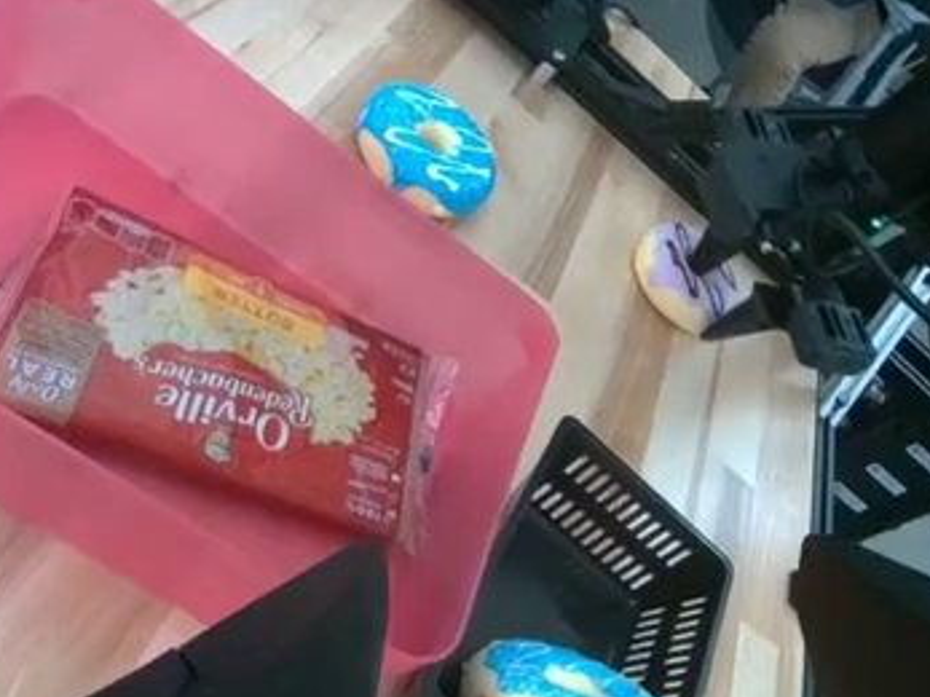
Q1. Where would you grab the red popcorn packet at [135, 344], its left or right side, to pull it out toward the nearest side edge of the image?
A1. left

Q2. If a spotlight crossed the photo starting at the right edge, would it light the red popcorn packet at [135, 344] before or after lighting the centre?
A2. after

